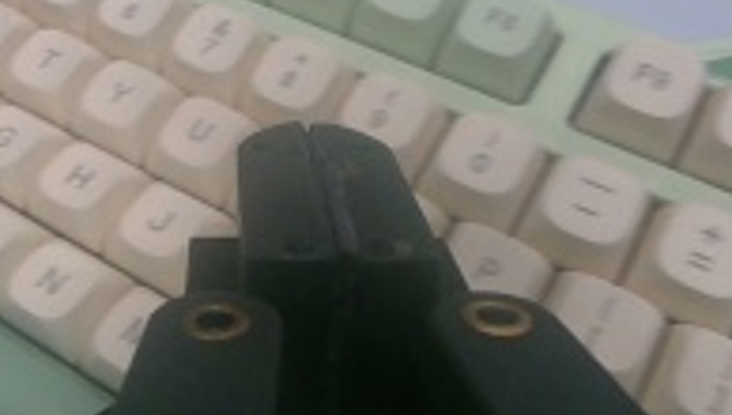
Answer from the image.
How far is the keyboard located at [16, 133] away from the spot at [443, 1]? Answer: 85 millimeters
How far is the spot at [47, 394] away from the spot at [628, 213]? Answer: 98 millimeters
How far is the spot at [469, 405] away from the spot at [386, 288]? Answer: 13 millimeters
